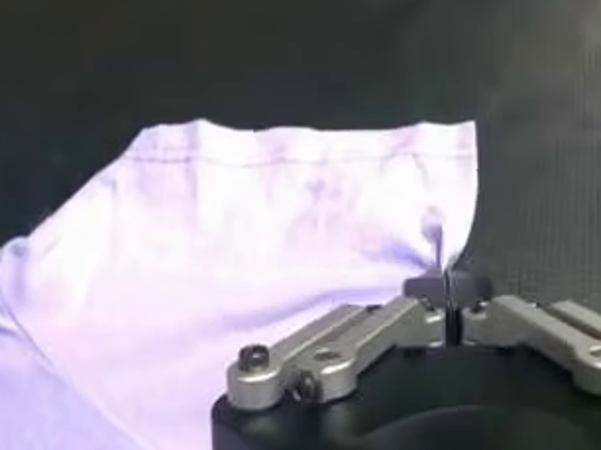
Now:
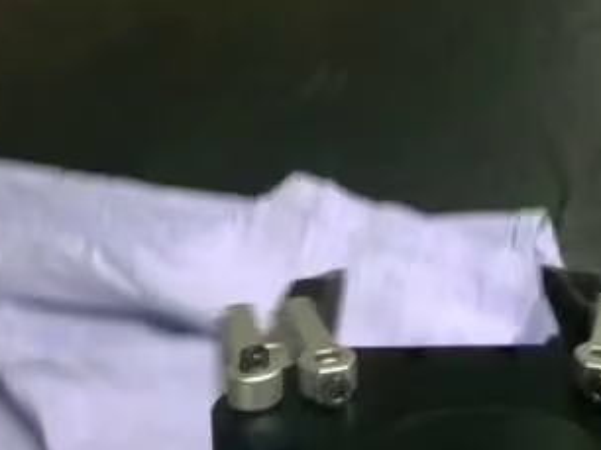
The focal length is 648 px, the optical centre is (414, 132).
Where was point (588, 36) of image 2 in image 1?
[505, 146]
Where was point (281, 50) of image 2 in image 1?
out of view
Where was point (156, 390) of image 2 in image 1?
out of view
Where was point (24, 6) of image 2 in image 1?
out of view
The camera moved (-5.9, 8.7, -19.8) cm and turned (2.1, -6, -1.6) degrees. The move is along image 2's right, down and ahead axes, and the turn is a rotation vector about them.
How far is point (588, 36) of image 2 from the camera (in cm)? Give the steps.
Same point in image 1: (505, 146)
Lens distortion: small
Without the rotation = (505, 146) rotated by (-2.1, 6, 1.6) degrees = (575, 174)
Disparity in y = 174 - 36 = 138 px
Pixels from centre = 174 - 132 = 42 px
Depth = (focal length * move down - pixels from centre * move ahead) / disparity = (648 * 8.7 - 42 * (-19.8)) / 138 = (5637.6 - (-831.6)) / 138 = 6469.2 / 138 = 46.9 cm
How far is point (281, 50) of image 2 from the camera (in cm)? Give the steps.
Same point in image 1: out of view, so can't triangulate
Depth: about 49.7 cm
